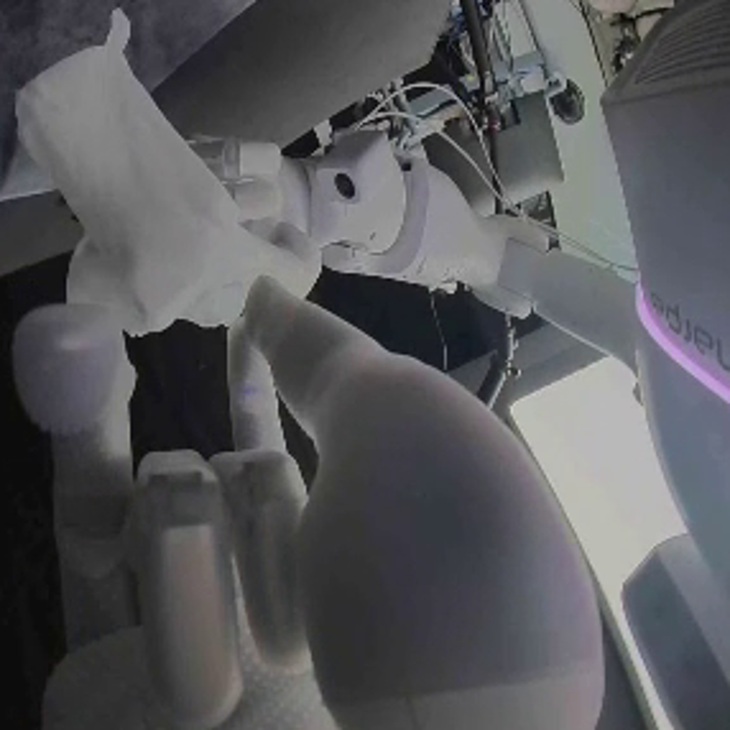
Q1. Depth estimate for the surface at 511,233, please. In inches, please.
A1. 17.5

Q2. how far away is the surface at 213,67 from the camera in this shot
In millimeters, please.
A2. 281

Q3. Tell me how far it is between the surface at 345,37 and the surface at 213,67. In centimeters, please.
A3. 18.1

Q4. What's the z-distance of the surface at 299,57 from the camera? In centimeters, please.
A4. 36.3

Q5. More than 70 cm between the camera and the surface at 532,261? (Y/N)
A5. N

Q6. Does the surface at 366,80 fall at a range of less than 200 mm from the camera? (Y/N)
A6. N

